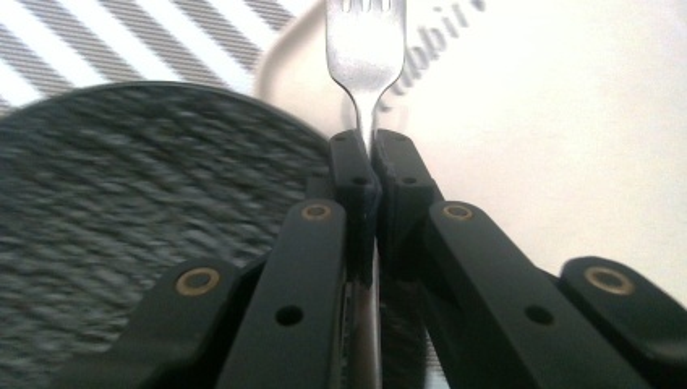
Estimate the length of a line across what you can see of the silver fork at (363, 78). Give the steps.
Real size ≈ 1.9 cm
Edge pixels: (332, 78), (396, 78)
Size in the image = 396 − 332 = 64 px
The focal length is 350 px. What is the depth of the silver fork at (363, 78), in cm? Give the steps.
Distance from the camera = focal length × real size / size in the image = 350 × 1.9 / 64 = 10.4 cm
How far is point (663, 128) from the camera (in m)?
0.186
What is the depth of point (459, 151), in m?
0.171
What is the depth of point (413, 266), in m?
0.090
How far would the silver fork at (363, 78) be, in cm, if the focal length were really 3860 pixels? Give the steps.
Distance from the camera = focal length × real size / size in the image = 3860 × 1.9 / 64 = 114.6 cm
